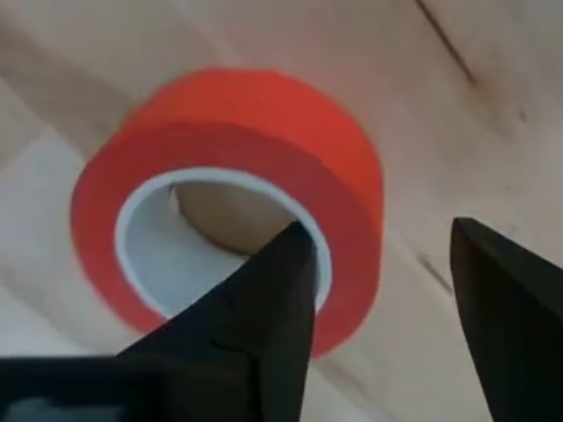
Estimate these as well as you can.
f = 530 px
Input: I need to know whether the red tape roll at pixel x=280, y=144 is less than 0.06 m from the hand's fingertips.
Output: Yes
